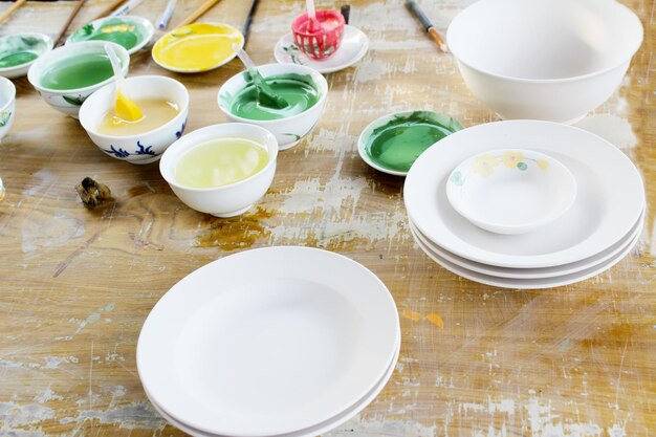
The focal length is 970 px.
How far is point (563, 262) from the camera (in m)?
0.793
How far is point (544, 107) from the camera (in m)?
0.942
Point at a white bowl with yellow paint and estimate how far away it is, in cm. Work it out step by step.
Position in the image: (223, 193)
Endpoints: (167, 180), (276, 160)
Span in pixels = √((276 − 167)² + (180 − 160)²) = 111 px
Real span ≈ 10.6 cm
Depth = focal length × real span ÷ span in pixels = 970 × 10.6 ÷ 111 = 92.6 cm
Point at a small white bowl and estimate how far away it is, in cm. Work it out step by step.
Position in the image: (510, 190)
Endpoints: (446, 190), (575, 190)
Span in pixels = 575 − 446 = 129 px
Real span ≈ 11.8 cm
Depth = focal length × real span ÷ span in pixels = 970 × 11.8 ÷ 129 = 88.7 cm
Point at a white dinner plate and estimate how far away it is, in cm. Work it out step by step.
Position in the image: (552, 240)
Endpoints: (403, 196), (642, 196)
Span in pixels = 642 − 403 = 239 px
Real span ≈ 21.1 cm
Depth = focal length × real span ÷ span in pixels = 970 × 21.1 ÷ 239 = 85.6 cm
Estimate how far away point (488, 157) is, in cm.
91.2
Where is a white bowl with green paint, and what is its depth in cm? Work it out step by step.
Position in the image: (279, 125)
Endpoints: (219, 92), (323, 111)
Span in pixels = √((323 − 219)² + (111 − 92)²) = 106 px
Real span ≈ 11.0 cm
Depth = focal length × real span ÷ span in pixels = 970 × 11.0 ÷ 106 = 100.7 cm
